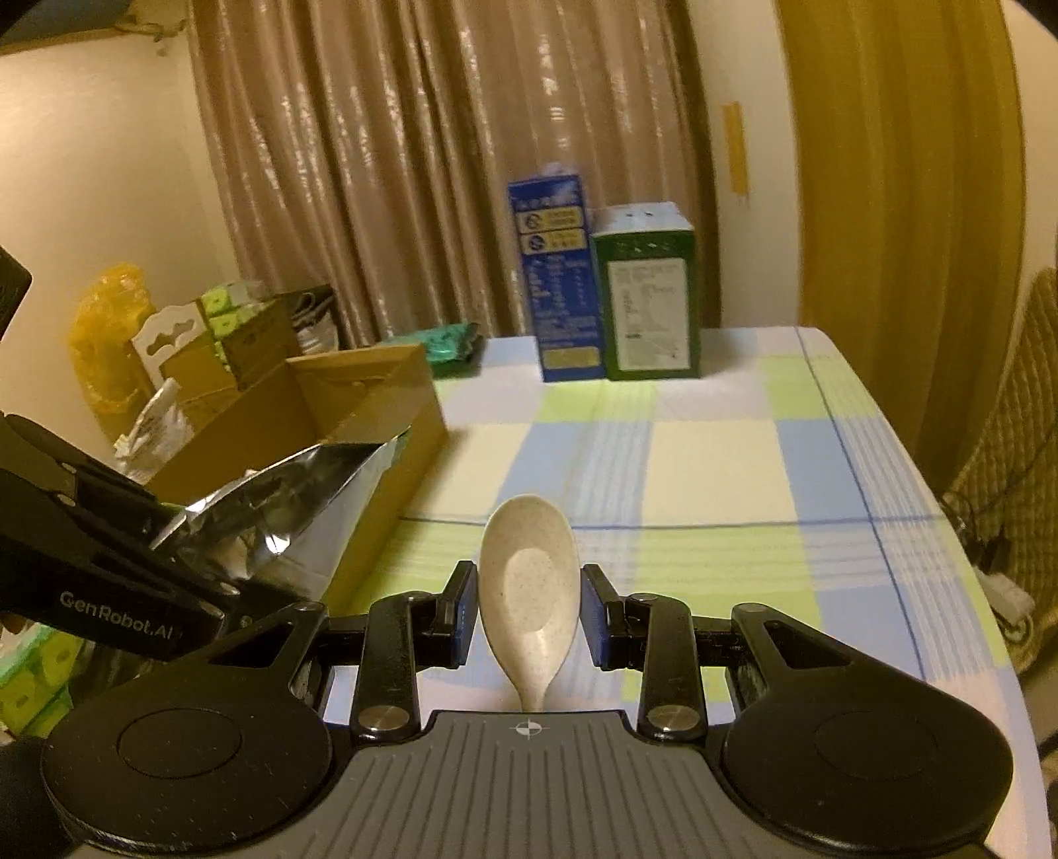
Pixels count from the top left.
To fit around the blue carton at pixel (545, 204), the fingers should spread 8.7 centimetres.
